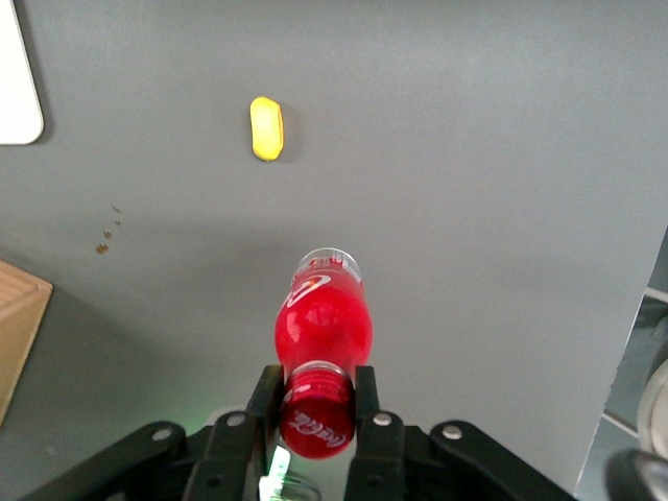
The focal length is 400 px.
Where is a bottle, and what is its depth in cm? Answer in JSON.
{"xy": [324, 320], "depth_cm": 17.7}
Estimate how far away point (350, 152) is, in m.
0.581
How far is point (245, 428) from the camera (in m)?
0.107
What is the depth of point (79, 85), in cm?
54.9
